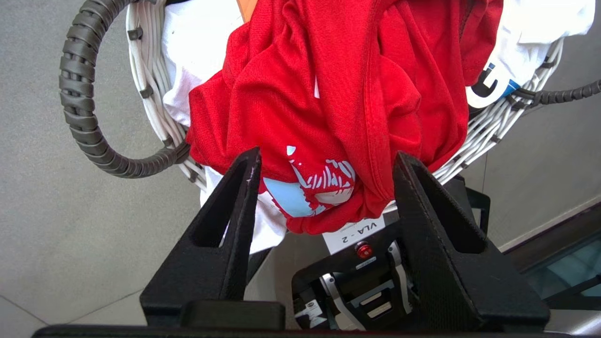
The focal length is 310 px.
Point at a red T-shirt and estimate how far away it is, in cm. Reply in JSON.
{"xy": [328, 93], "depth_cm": 17.3}
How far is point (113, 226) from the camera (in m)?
0.61
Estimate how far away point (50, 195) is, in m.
0.53
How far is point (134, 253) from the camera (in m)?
0.65
